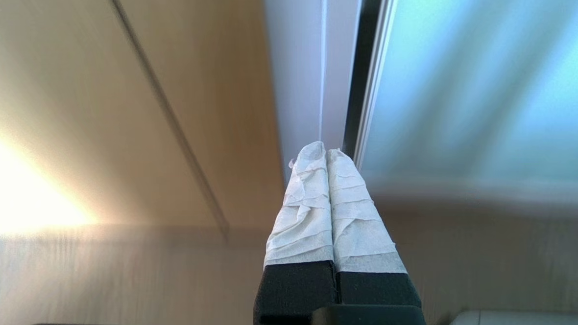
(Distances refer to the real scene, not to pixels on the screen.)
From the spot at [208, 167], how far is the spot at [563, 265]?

Roughly 88.4 cm

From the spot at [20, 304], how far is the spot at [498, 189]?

Roughly 122.3 cm

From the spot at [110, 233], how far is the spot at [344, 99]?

Roughly 67.9 cm

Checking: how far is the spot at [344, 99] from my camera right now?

Roughly 59.8 cm

